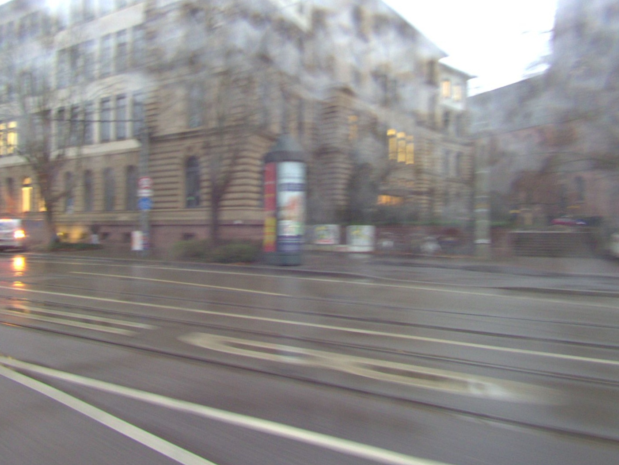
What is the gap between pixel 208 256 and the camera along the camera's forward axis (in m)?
18.2

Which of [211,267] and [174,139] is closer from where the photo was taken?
[211,267]

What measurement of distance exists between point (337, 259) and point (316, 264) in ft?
9.99

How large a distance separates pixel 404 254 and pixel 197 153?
42.8 feet

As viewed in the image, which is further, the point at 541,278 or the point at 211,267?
the point at 211,267

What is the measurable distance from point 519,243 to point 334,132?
1381 centimetres

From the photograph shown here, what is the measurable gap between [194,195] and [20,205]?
57.5 ft

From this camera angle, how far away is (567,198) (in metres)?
83.8

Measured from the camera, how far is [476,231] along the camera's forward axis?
22379 millimetres

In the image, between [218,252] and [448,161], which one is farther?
[448,161]

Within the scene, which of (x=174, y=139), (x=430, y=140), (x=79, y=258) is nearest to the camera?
(x=79, y=258)

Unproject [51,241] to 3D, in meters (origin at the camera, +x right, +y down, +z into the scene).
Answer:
(-14.61, 0.53, 23.73)

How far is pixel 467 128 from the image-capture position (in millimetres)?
54912

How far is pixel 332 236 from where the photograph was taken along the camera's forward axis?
82.1ft

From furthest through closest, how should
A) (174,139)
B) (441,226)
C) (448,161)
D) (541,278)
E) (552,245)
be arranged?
(448,161)
(174,139)
(552,245)
(441,226)
(541,278)

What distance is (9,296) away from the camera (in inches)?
341

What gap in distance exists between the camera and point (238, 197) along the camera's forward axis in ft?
80.0

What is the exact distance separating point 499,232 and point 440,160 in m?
26.8

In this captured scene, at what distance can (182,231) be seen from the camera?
2604 centimetres

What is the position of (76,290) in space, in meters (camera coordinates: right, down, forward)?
(-5.24, 1.28, 9.52)

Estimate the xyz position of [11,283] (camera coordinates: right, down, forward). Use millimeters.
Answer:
(-7668, 1283, 10713)

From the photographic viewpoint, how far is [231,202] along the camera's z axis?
2461 centimetres

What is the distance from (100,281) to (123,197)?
63.2 ft
